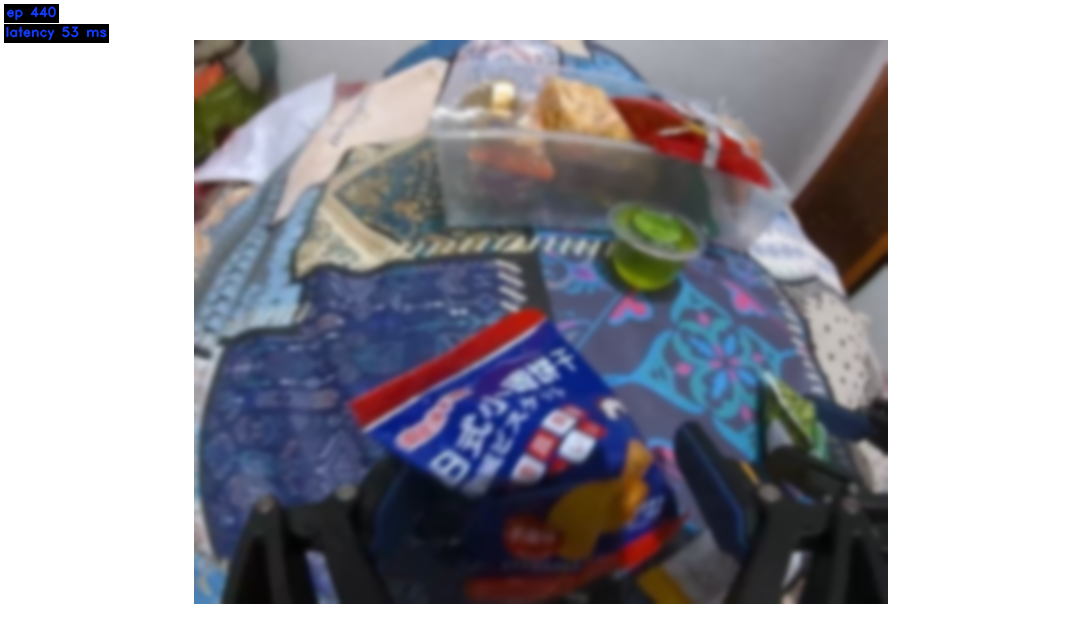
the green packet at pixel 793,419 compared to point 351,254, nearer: the green packet at pixel 793,419
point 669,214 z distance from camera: 17.9 cm
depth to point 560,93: 17.4 cm
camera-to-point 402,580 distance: 8.2 cm
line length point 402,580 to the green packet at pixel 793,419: 18.6 cm
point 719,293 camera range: 19.4 cm
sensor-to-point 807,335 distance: 18.5 cm
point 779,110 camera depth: 111.2 cm
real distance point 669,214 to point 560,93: 10.8 cm
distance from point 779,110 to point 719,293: 188.9 cm
